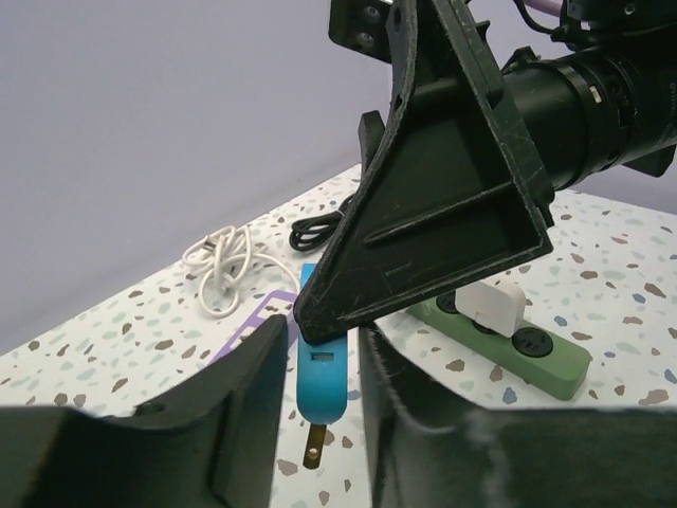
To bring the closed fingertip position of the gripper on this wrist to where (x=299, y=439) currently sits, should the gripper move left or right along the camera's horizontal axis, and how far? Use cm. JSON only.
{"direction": "left", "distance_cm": 3.3}

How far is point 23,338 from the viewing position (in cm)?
52.5

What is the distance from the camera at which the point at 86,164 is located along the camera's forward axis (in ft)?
1.719

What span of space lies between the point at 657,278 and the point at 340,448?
0.418 meters

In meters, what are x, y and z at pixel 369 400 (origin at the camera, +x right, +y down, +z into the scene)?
(0.005, 0.032, 0.092)

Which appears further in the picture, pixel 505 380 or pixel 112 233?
pixel 112 233

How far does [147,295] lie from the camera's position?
562mm

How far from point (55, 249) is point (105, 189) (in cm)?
9.9

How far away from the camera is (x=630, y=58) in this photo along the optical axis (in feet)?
0.561

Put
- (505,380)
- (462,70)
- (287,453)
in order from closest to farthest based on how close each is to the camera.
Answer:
(462,70) < (287,453) < (505,380)

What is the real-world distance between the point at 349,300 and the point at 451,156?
0.058 m

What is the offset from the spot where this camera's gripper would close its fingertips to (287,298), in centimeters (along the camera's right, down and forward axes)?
(-5.9, 2.4, 33.1)

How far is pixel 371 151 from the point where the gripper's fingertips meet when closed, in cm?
10.7

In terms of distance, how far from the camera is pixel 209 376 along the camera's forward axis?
0.298 ft

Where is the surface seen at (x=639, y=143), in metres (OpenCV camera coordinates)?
(0.127, -0.049, 0.177)

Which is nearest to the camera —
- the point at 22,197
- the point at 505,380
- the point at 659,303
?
the point at 505,380

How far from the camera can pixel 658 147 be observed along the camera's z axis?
186mm

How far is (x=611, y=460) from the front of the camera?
31 mm

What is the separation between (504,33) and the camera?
661 mm

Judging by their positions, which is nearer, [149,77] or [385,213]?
[385,213]

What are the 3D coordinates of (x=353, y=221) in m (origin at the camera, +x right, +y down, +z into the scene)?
(0.003, -0.011, 0.132)

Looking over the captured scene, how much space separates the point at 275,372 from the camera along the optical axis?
4.58 inches

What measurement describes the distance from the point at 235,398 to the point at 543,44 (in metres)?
0.730

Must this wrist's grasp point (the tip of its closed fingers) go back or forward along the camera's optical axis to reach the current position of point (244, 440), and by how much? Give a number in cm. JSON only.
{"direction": "back", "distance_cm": 6.7}

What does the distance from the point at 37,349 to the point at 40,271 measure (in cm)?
10.2

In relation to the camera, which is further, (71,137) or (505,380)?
(71,137)

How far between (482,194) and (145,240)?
1.971ft
